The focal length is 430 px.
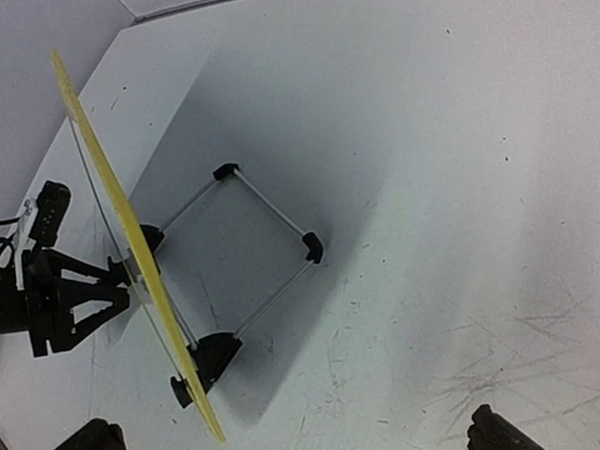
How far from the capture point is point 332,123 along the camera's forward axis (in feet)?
1.286

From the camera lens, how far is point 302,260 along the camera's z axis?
346 mm

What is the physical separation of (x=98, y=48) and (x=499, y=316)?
82.0cm

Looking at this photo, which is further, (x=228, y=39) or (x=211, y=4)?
(x=211, y=4)

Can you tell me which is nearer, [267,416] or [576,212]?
[576,212]

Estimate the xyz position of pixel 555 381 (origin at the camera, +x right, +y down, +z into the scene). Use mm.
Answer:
(160, 97, 226)

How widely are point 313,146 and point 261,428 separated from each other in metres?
0.246

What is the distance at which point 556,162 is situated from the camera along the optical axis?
28.0 centimetres

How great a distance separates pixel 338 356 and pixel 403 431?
2.84 inches

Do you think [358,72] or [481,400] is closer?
[481,400]

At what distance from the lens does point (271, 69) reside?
466 millimetres

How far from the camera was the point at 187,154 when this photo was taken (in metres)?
0.470

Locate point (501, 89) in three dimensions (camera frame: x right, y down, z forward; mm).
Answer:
(170, -114, 326)

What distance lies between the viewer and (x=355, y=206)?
0.345m

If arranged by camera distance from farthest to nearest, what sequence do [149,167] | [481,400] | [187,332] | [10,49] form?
[10,49] > [149,167] > [187,332] > [481,400]

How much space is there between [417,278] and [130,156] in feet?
1.309

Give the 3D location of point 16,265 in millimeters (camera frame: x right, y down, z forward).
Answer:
(-240, 33, 312)

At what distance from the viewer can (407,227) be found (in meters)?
0.316

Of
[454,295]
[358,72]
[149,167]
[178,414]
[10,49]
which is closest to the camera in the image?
[454,295]

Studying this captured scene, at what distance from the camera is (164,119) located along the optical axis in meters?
0.523

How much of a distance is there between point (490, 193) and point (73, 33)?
76.5 centimetres

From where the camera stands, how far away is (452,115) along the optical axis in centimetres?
33.6

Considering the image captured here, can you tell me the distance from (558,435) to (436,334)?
4.24 inches
